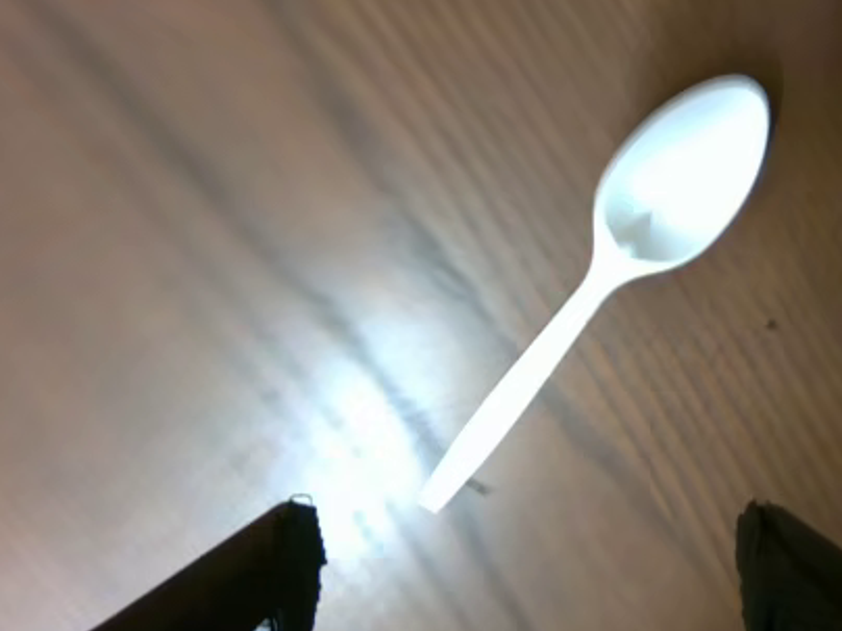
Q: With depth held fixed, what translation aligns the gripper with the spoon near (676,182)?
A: 44 millimeters right / 18 millimeters up
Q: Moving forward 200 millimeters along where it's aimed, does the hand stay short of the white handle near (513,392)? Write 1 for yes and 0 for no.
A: 0
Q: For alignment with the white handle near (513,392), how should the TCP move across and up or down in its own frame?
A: 2 millimeters left / 51 millimeters down
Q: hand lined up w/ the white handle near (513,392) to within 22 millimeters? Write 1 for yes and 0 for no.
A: 0
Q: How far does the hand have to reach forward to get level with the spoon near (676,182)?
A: 116 millimeters
